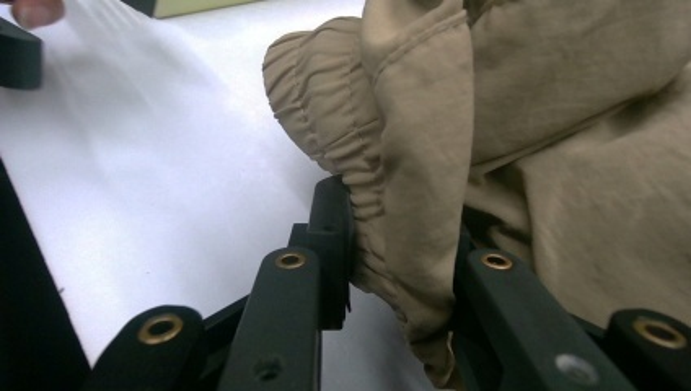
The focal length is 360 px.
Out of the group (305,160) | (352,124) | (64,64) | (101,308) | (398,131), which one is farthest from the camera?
(64,64)

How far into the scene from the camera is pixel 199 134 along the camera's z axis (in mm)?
202

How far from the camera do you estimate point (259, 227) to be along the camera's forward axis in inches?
6.48

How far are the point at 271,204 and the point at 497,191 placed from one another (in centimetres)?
10.9

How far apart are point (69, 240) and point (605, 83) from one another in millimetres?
196

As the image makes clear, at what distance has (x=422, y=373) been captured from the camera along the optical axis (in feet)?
0.428

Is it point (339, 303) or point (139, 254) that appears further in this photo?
point (139, 254)

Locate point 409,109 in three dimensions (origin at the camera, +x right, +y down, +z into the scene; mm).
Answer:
(13, -17, 72)

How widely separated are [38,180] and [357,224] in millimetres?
168

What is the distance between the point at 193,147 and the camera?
19.4 centimetres

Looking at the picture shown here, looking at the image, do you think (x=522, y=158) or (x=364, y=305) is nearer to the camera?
(x=522, y=158)

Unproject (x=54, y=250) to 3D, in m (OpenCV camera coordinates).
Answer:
(-0.120, 0.023, 0.145)

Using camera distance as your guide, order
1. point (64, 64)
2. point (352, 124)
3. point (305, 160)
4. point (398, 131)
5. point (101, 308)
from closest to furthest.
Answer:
point (398, 131)
point (352, 124)
point (101, 308)
point (305, 160)
point (64, 64)

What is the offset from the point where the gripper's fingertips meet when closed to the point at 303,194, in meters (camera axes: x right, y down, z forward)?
(-0.030, -0.007, 0.068)

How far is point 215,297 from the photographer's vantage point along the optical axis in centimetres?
14.0

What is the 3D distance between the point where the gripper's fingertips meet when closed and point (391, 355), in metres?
0.059

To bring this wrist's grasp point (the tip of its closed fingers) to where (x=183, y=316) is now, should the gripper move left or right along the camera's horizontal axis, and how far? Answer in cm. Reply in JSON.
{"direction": "left", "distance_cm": 3.6}

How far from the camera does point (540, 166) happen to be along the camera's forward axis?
9.5 centimetres

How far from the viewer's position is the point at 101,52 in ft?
0.804

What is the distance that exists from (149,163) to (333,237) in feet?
0.481

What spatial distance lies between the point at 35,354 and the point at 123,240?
48 millimetres

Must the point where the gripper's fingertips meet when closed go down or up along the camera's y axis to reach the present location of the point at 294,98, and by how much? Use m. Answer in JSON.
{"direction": "up", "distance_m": 0.036}

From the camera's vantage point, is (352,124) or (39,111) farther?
(39,111)

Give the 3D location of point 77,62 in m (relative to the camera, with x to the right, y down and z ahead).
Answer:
(-0.178, -0.088, 0.234)

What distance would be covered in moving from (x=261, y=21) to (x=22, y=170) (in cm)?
21.0

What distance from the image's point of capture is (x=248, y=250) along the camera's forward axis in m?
0.156

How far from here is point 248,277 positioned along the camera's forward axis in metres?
0.147
